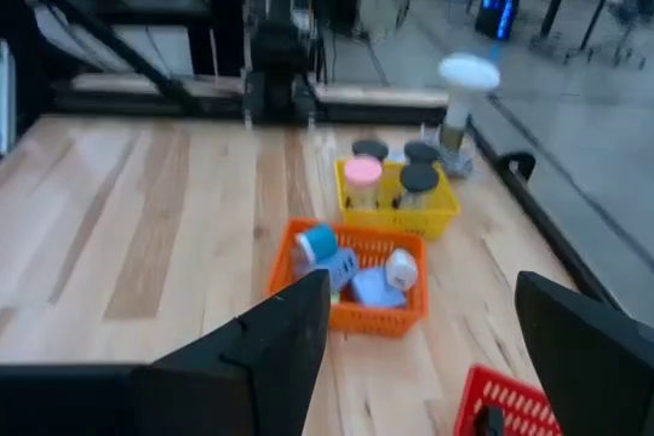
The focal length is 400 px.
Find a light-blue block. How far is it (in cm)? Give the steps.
Pixel: (342, 265)
Endpoints: (323, 261), (336, 293)
Span in the image = sqrt((336 - 323)**2 + (293 - 261)**2) = 35 px
Real span ~ 3.6 cm
Distance from the camera = focal length * real span / span in the image = 400 * 3.6 / 35 = 41.1 cm
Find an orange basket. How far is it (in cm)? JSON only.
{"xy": [374, 242], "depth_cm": 46.0}
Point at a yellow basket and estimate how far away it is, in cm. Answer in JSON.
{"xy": [425, 222], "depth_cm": 50.0}
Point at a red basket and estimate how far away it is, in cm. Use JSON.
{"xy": [492, 389], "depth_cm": 33.5}
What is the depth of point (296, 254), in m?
0.42
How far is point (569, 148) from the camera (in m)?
2.92
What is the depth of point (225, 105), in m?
0.69
